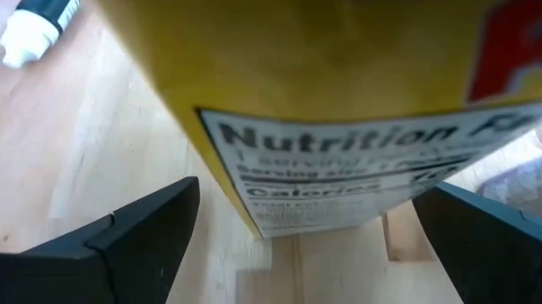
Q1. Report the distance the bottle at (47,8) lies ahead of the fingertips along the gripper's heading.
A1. about 55 millimeters

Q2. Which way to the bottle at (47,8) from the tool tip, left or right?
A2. left

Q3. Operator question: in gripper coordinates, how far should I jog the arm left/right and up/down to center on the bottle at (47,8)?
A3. left by 124 millimeters, up by 67 millimeters

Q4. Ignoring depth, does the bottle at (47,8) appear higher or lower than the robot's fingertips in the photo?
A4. higher

